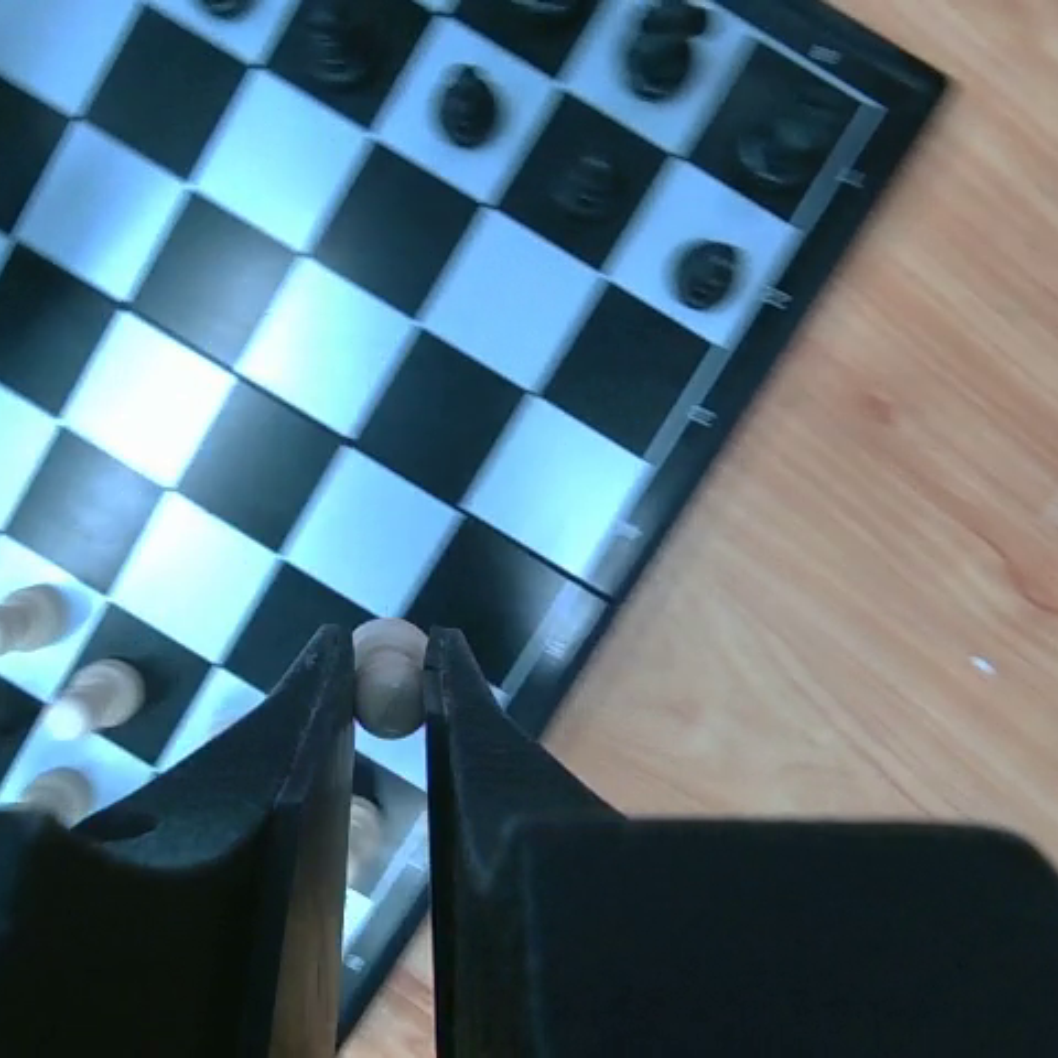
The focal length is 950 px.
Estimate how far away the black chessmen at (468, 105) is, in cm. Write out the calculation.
True span ≈ 1.7 cm
Edge pixels: (468, 67), (468, 146)
Span in pixels = 146 − 67 = 79 px
Depth = focal length × true span / span in pixels = 950 × 1.7 / 79 = 20.4 cm
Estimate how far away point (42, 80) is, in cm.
22.2
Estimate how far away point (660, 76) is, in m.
0.21
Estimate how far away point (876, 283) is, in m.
0.23
